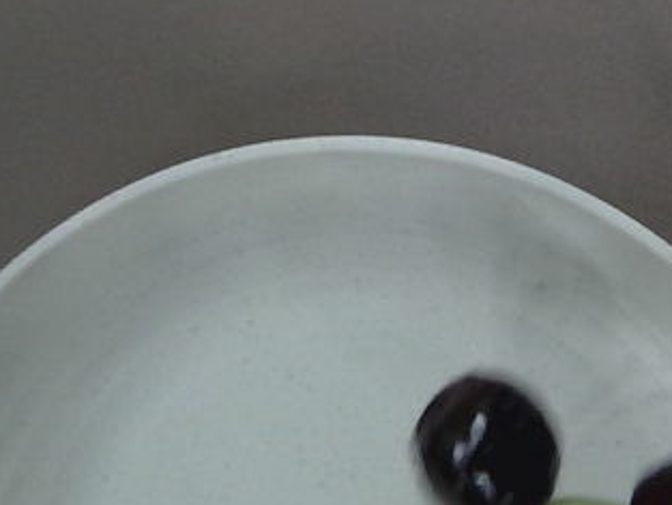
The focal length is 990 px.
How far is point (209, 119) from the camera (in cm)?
22.5
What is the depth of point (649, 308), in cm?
19.5
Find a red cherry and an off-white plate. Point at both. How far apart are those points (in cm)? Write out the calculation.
Red cherry: at (484, 450), depth ≈ 19.4 cm
Off-white plate: at (142, 433), depth ≈ 20.5 cm
Gap in the image plane ≈ 7.0 cm
Depth gap = 20.5 - 19.4 = 1.1 cm
Straight-line distance = sqrt(gap in the image plane^2 + depth gap^2) = sqrt(7.0^2 + 1.1^2) = 7.1 cm
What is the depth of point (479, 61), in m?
0.222
